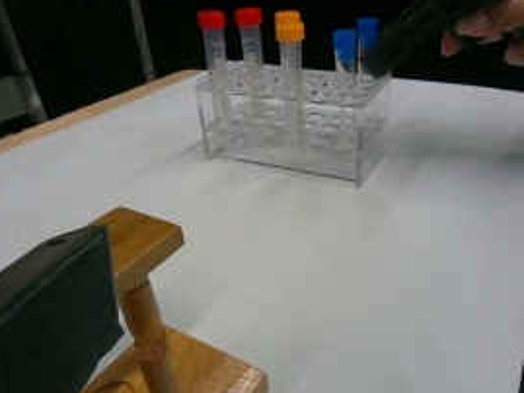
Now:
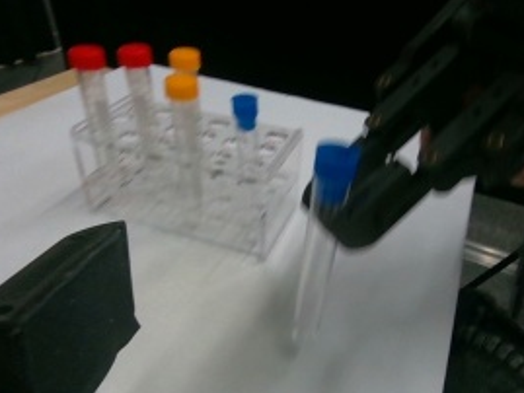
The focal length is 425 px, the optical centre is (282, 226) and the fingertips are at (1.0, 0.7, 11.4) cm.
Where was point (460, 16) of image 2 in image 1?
out of view
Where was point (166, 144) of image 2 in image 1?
[272, 89]
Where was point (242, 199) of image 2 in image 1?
[340, 127]
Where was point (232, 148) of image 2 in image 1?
[331, 88]
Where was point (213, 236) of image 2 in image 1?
[314, 166]
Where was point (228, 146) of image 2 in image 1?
[327, 87]
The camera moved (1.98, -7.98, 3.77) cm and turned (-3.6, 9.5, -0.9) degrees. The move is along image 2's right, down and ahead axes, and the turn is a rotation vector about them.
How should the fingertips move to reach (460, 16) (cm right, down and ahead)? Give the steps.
In image 1: out of view, so can't triangulate
Depth ≈ 17.6 cm
Right of the camera ≈ 7.5 cm
Down from the camera ≈ -8.8 cm
From the fingertips = (right, down, depth) - fingertips = (7.5, -8.8, 17.6) - (1.0, 0.7, 11.4) = (6.5, -9.5, 6.2) cm
If I closed now, would that point be between the fingertips? no
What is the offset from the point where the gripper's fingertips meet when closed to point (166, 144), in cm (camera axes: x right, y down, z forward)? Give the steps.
In image 1: (272, 89)
Lens distortion: small
Corrected for the turn = (272, 89) rotated by (3.6, -9.5, 0.9) degrees = (202, 55)
Shift in y = 55 - 144 = -89 px
Pixels from centre = 55 - 226 = -171 px
Depth = (focal length * move down - pixels from centre * move ahead) / shift = (425 * (-7.98) - (-171) * 3.77) / (-89) = (-3391.5 - (-644.67)) / (-89) = -2746.83 / (-89) = 30.9 cm
Right of the camera = (x - centre x) * depth / focal length = (166 - 282) * 30.9 / 425 = -8.4 cm
Down from the camera = (y - centre y) * depth / focal length = (144 - 226) * 30.9 / 425 = -6.0 cm
From the fingertips = (right, down, depth) - fingertips = (-8.4, -6.0, 30.9) - (1.0, 0.7, 11.4) = (-9.4, -6.7, 19.5) cm
If I closed now, would that point be between the fingertips? no
